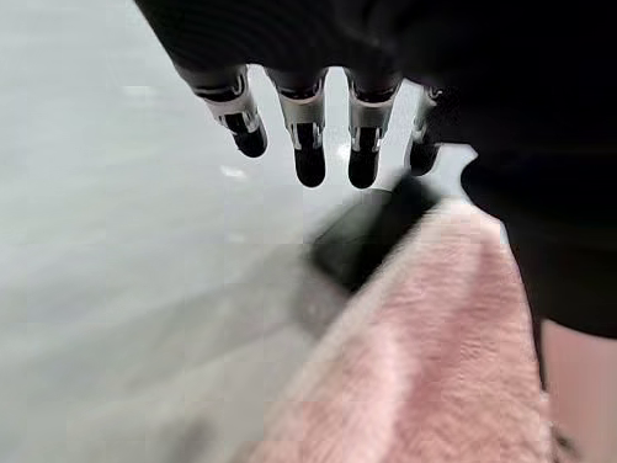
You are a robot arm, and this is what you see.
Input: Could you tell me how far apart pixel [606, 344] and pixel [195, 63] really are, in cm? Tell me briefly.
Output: From pixel [606, 344] to pixel [195, 63] it is 10.3 cm.
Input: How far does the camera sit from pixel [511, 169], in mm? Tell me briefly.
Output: The distance between the lens and pixel [511, 169] is 58 mm.
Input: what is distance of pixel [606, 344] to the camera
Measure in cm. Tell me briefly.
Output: From where the picture was taken, pixel [606, 344] is about 6.2 cm away.
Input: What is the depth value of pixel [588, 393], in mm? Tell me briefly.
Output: In camera coordinates, pixel [588, 393] has a depth of 69 mm.
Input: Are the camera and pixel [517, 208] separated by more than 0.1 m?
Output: No
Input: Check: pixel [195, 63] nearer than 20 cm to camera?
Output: Yes
